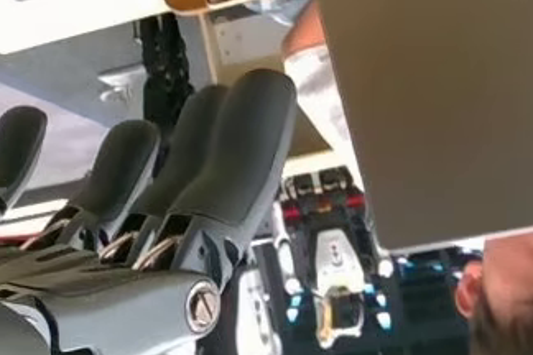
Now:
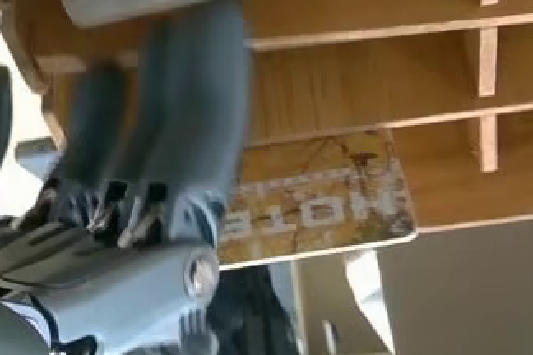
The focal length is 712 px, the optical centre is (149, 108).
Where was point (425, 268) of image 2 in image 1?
[361, 25]
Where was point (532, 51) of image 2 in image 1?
out of view
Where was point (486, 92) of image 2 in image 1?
out of view
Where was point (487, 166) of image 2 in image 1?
out of view
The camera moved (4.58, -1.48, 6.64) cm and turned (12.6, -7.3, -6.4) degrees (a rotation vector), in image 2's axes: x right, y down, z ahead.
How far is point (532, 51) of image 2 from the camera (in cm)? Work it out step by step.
Same point in image 1: out of view, so can't triangulate
Depth ≈ 16.8 cm
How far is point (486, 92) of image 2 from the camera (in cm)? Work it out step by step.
Same point in image 1: out of view, so can't triangulate
Depth ≈ 16.6 cm
